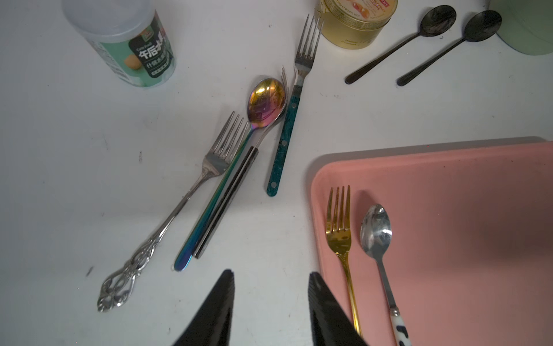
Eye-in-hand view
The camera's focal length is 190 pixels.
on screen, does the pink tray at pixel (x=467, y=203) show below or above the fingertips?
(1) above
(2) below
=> 1
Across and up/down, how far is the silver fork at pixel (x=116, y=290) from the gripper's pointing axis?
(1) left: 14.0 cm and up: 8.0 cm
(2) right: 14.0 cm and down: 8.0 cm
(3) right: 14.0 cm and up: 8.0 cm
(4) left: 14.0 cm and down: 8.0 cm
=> 4
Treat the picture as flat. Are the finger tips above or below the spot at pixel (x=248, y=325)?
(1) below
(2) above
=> 2
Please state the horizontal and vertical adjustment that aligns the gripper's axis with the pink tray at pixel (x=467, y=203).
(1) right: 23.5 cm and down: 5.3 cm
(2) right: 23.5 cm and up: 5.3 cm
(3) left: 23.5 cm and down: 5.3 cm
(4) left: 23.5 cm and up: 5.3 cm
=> 1
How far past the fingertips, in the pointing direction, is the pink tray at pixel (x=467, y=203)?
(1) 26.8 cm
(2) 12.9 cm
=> 2
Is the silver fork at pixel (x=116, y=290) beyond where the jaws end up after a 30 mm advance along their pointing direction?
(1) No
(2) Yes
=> 2
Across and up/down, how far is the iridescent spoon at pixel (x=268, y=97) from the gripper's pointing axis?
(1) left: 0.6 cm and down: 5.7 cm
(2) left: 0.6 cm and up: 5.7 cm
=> 2
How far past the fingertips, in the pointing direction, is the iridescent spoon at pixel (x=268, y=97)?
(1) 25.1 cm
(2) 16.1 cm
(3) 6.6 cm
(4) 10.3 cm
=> 2
